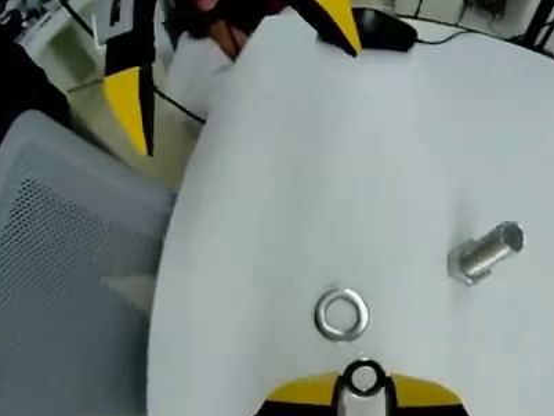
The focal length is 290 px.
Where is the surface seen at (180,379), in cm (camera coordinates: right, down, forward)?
(-8.0, 12.1, 18.5)

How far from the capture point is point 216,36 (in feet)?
2.389

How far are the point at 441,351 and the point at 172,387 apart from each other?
0.651 feet

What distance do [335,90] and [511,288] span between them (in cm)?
23.0

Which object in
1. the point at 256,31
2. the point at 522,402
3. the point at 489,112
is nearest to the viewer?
the point at 522,402

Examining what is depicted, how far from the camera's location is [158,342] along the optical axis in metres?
0.201

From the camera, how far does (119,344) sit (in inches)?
8.00

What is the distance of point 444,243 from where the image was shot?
0.180 m

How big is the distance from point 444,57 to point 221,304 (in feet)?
1.086

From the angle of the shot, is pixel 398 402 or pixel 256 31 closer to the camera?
pixel 398 402

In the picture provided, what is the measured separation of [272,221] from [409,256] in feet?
0.332

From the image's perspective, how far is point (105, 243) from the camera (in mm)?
210

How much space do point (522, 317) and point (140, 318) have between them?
303mm

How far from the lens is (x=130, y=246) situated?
229 millimetres

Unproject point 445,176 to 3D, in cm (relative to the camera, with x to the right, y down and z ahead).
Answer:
(12.9, -2.9, 20.2)

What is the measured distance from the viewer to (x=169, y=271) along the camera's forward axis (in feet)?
0.728

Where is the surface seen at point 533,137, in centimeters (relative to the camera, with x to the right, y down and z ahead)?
(24.0, -8.2, 19.9)

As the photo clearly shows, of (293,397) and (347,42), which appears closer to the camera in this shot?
(293,397)

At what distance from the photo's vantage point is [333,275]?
7.47 inches

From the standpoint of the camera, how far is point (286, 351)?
0.176 metres

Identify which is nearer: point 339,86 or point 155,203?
point 155,203

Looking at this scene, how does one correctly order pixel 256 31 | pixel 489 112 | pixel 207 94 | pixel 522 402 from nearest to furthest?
1. pixel 522 402
2. pixel 489 112
3. pixel 256 31
4. pixel 207 94

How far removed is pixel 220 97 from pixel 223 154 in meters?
0.078
